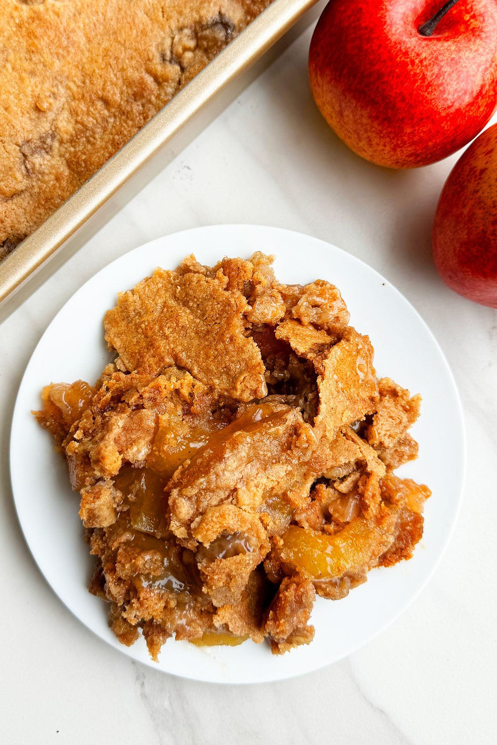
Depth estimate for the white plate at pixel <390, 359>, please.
Close to 12.1 in.
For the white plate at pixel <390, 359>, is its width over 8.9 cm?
Yep
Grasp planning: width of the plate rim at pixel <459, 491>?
That'd be about 7.4 in.
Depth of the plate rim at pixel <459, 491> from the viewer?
Estimated at 11.8 in.
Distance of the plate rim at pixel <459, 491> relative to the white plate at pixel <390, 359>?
I'd say 2.4 in.
